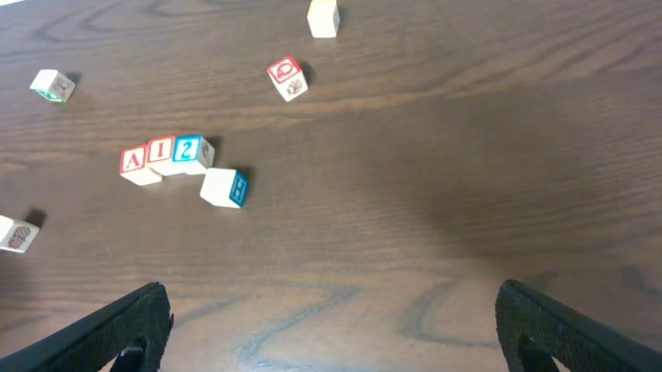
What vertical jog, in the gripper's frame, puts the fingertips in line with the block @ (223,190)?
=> 6.5 centimetres down
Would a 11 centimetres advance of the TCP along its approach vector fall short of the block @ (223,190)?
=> yes
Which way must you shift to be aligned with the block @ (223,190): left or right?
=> left
